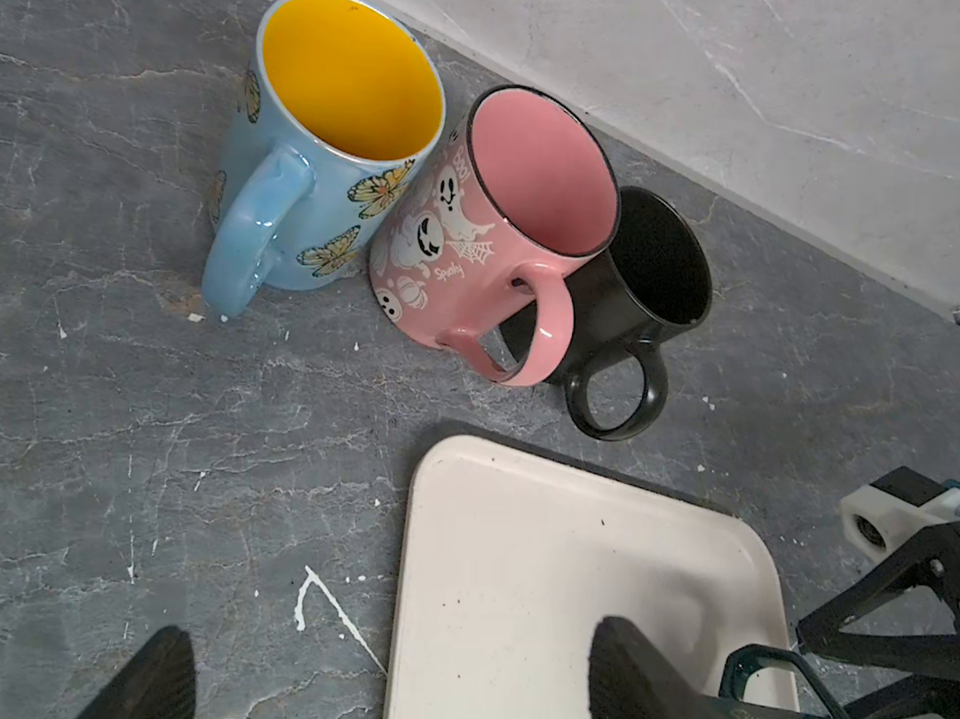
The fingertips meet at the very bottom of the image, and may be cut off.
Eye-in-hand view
What lateral and vertical jog brings the TCP onto the line toward the pink mug at (541, 178) in cm?
=> 8.1 right; 1.0 up
How much more forward travel do the fingers need to be level with the pink mug at (541, 178) in cm?
=> 25.2
how far the black mug at (618, 300) from gripper fingers
Give it in cm.
=> 25.0
Which horizontal and vertical shift centers the end effector on the handle at (239, 259) in cm?
=> 5.7 left; 0.6 up
